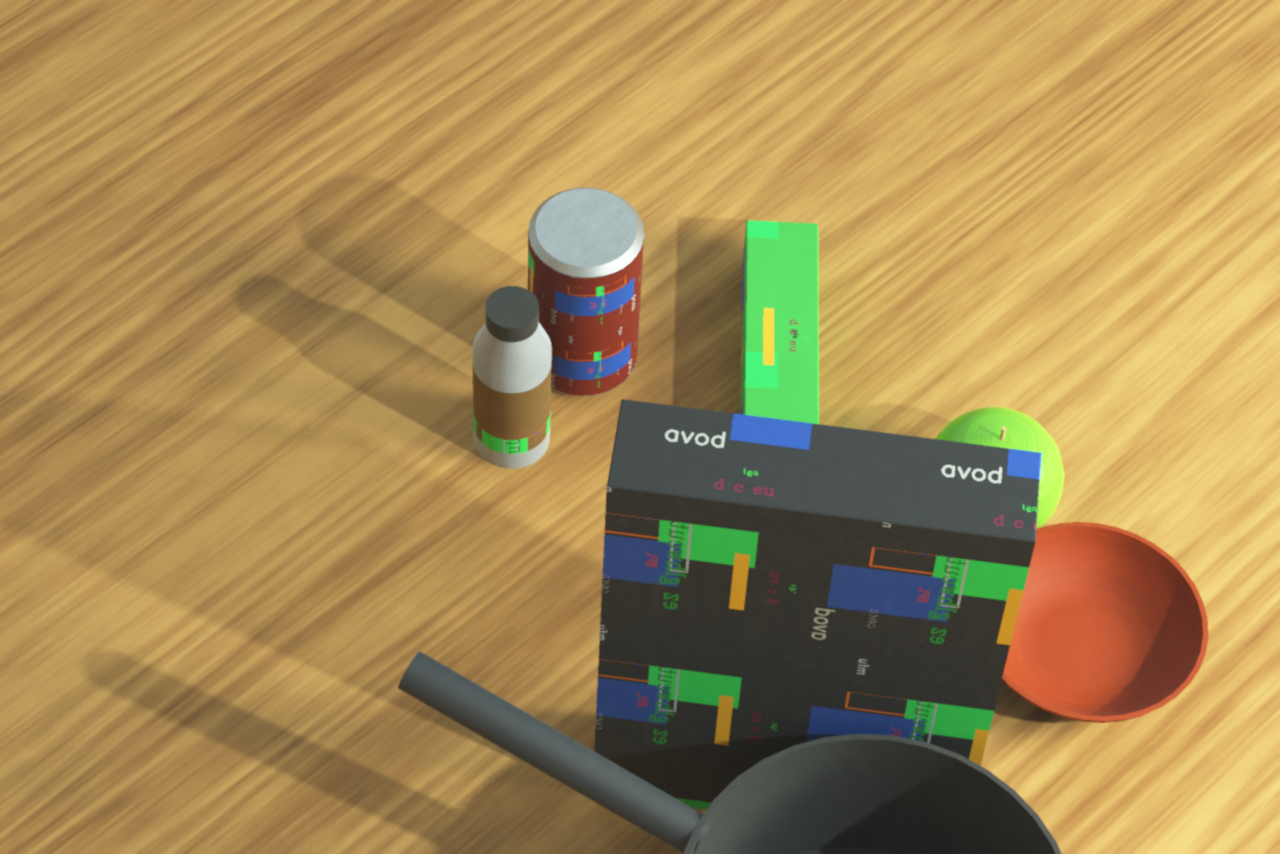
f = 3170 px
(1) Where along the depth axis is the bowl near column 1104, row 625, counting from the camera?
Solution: 1.80 meters
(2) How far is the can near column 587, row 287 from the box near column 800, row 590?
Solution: 0.32 meters
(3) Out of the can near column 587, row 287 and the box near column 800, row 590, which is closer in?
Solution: The box
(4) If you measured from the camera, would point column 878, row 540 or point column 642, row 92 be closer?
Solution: Point column 878, row 540
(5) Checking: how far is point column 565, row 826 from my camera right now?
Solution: 1.72 meters
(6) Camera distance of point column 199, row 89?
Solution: 2.02 meters
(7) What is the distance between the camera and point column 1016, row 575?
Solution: 1.50 meters
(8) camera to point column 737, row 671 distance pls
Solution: 1.61 meters
